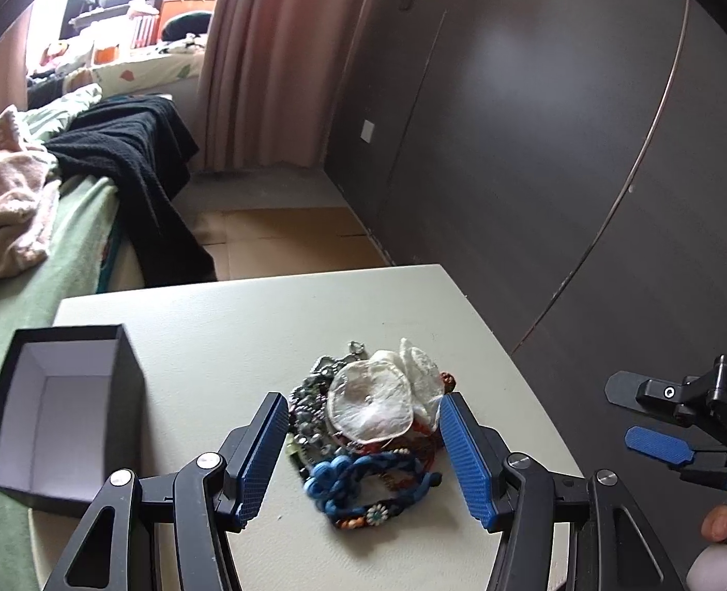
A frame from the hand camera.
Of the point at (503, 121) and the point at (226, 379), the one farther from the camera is the point at (503, 121).
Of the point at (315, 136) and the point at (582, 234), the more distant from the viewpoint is the point at (315, 136).
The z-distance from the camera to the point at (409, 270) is 14.2 in.
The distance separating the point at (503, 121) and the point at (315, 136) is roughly 41.7 in.
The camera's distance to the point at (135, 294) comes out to 9.5 in.
